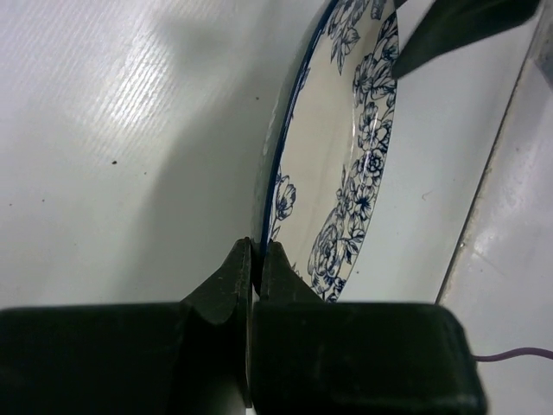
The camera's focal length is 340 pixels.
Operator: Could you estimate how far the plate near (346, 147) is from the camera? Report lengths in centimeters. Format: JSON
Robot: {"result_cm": 22.1}
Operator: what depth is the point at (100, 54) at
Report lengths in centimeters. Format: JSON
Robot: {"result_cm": 21.6}
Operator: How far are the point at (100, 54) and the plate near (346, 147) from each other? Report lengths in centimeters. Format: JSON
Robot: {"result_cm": 16.9}
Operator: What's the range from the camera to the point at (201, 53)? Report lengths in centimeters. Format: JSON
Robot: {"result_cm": 24.8}
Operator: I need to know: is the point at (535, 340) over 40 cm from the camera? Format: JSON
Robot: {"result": true}
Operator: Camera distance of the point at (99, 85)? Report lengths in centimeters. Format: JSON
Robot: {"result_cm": 21.7}
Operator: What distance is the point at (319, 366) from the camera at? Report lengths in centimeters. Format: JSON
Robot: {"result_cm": 3.1}
